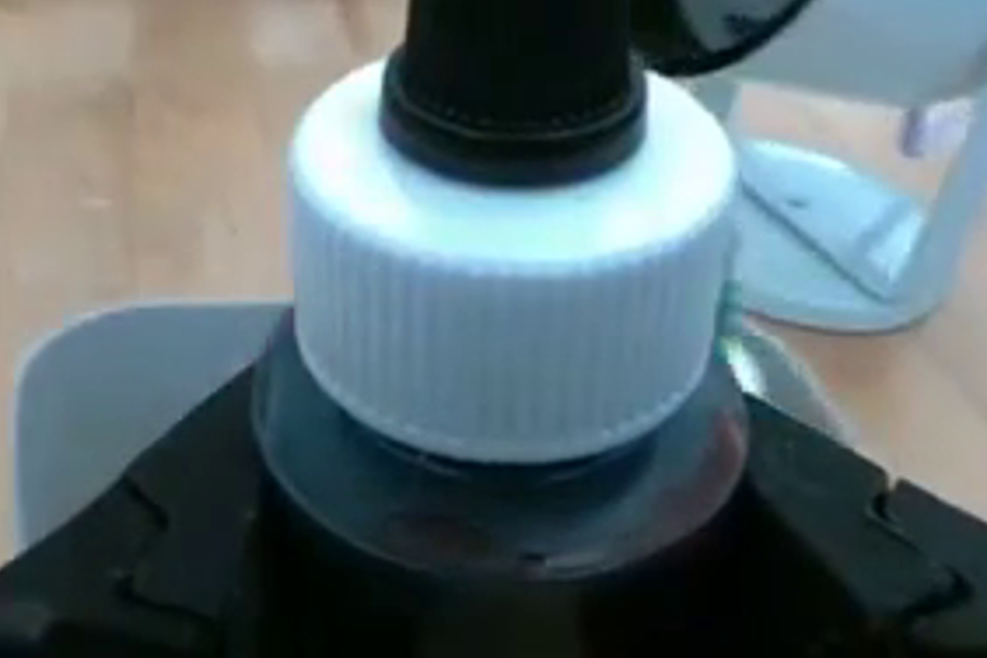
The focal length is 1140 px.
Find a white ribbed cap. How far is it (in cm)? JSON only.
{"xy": [502, 302], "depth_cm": 6.6}
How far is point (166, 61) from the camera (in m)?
0.467
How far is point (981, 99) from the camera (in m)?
0.303
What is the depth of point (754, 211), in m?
0.386
